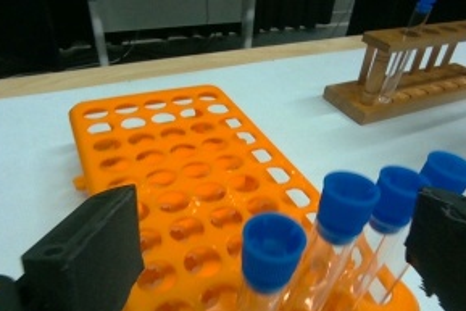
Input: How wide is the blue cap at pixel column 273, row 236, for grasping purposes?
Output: approx. 1.4 cm
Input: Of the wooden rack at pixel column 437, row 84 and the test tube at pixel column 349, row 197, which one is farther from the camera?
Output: the wooden rack
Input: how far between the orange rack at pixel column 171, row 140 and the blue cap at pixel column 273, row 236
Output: approx. 16.6 cm
